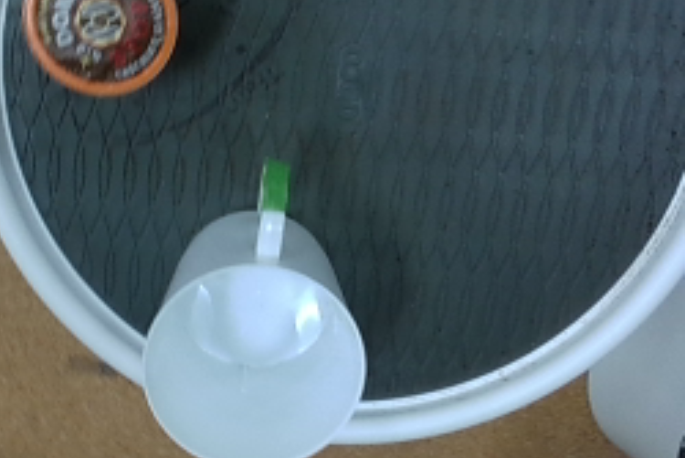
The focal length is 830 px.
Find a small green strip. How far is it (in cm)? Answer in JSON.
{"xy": [275, 174], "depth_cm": 27.2}
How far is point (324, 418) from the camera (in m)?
0.28
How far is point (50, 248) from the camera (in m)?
0.34
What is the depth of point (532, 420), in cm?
56.7
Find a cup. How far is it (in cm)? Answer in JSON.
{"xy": [253, 357], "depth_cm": 34.2}
